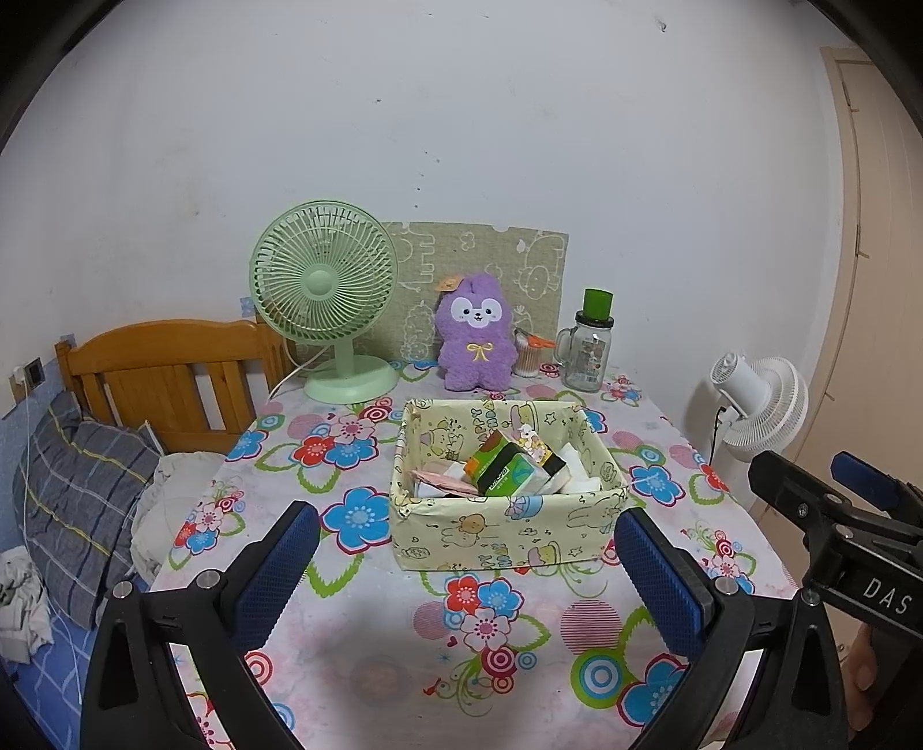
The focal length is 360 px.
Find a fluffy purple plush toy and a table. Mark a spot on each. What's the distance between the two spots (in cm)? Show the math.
Fluffy purple plush toy: at (476, 340), depth ~ 60.2 cm
Table: at (659, 420), depth ~ 55.8 cm
Gap across the image ~ 35.0 cm
Depth gap = 60.2 - 55.8 = 4.4 cm
Total distance = sqrt(gap across the image**2 + depth gap**2) = sqrt(35.0**2 + 4.4**2) = 35.3 cm
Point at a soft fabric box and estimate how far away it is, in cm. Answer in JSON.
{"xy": [501, 536], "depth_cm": 27.4}
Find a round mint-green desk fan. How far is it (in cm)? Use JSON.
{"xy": [326, 294], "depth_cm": 43.8}
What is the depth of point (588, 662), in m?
0.219
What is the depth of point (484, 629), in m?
0.252
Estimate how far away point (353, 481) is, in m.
0.405
